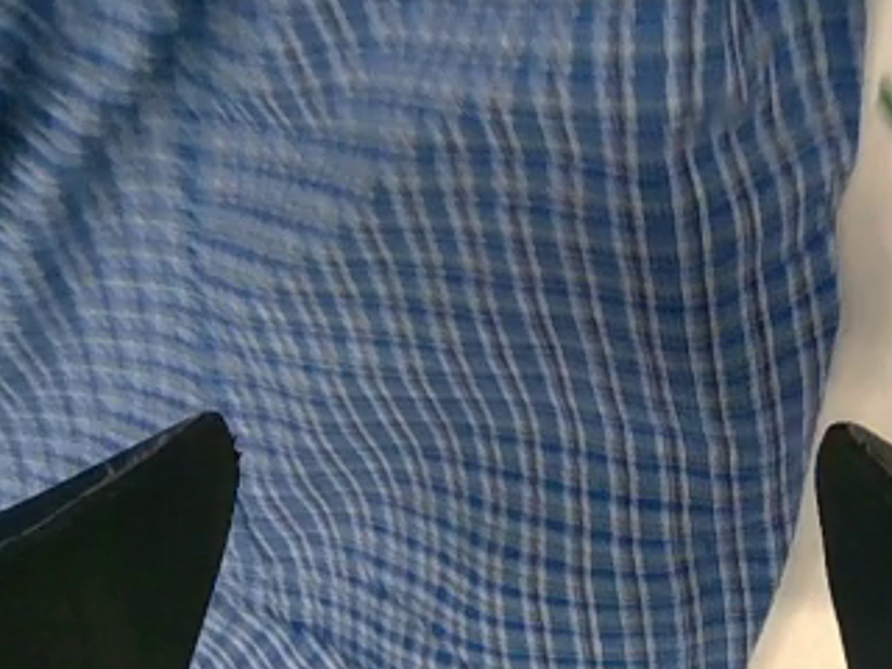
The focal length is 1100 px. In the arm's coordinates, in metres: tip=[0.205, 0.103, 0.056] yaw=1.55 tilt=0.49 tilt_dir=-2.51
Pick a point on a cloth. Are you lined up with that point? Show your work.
Cloth: pixel (405, 143)
Spot straight below the gripper: (621, 293)
Gap right in the image ~ -0.039 m
Gap up in the image ~ 0.022 m
Image right, in the arm's axes = (cos(yaw), sin(yaw)) = (cos(1.55), sin(1.55)) = (0.021, 1.000)
Image up, in the arm's axes = (-sin(yaw), cos(yaw)) = (-1.000, 0.021)
Move = gap right * image right + gap up * image up = -0.039 * (0.021, 1.000) + 0.022 * (-1.000, 0.021) = (-0.023, -0.039) m
New position = tip + move = (0.205, 0.103) + (-0.023, -0.039) = (0.182, 0.064) m
Distance to move = sqrt((-0.023)**2 + (-0.039)**2) = 0.045 m
Lined up (within 0.02 m)? 0.045 >= 0.02, so no
